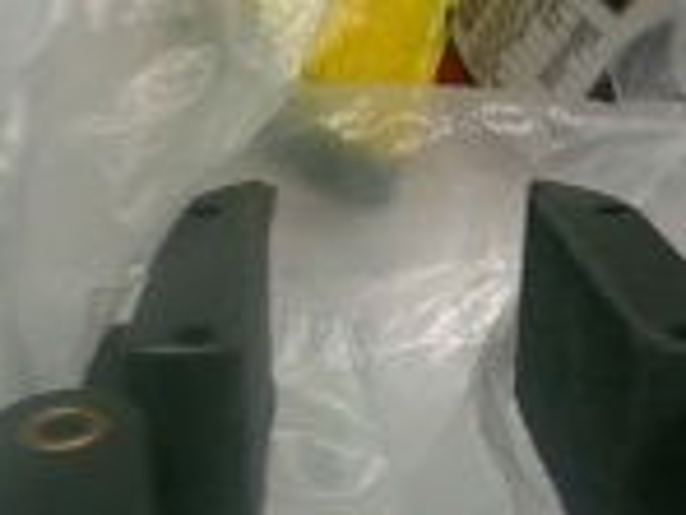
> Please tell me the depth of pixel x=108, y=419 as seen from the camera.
Around 2.9 inches.
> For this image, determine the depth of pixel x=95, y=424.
Around 2.9 inches.
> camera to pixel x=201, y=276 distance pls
Around 3.7 inches.
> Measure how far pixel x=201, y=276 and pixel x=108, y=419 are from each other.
Around 0.9 inches.
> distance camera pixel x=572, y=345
Around 3.7 inches.
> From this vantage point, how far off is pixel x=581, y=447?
Around 3.5 inches.
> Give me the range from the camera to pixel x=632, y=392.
Around 3.1 inches.
